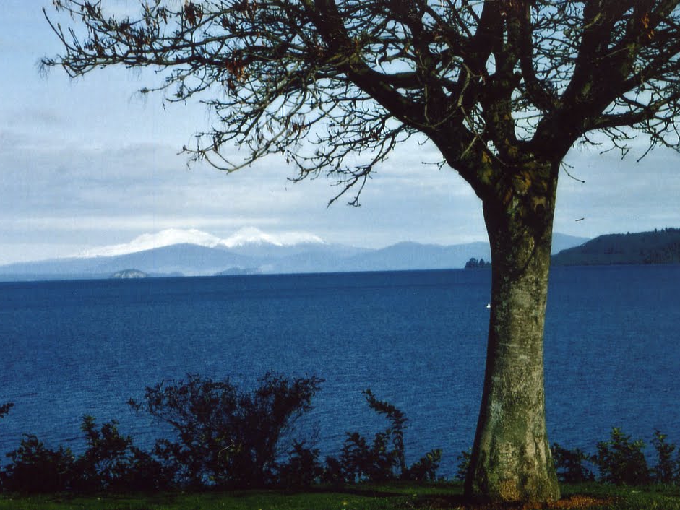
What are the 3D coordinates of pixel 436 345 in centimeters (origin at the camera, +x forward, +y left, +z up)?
(6852, -915, -863)

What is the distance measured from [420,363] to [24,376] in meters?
30.3

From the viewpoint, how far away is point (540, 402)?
30.4 ft

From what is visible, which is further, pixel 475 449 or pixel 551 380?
pixel 551 380

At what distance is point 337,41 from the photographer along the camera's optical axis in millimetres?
8508

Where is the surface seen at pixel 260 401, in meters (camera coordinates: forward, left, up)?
(14.24, 1.57, -2.90)

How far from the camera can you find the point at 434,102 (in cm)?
928

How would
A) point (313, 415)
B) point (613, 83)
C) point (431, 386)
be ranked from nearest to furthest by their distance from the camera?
1. point (613, 83)
2. point (313, 415)
3. point (431, 386)

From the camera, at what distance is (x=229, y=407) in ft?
46.1

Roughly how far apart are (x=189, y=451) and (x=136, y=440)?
58.5 ft

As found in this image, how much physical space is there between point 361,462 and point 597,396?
1268 inches

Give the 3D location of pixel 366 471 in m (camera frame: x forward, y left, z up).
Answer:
(13.70, -0.49, -4.12)

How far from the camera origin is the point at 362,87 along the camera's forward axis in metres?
9.20

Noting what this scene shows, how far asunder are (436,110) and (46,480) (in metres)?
9.55

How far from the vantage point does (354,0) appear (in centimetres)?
903

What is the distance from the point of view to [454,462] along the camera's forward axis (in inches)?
1055

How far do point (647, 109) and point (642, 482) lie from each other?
7401 mm

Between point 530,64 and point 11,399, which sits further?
point 11,399

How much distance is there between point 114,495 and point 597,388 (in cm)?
3856

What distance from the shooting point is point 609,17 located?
8680 mm

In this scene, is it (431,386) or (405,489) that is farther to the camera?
(431,386)

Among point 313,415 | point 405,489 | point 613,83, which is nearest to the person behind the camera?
point 613,83

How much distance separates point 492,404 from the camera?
9263 mm
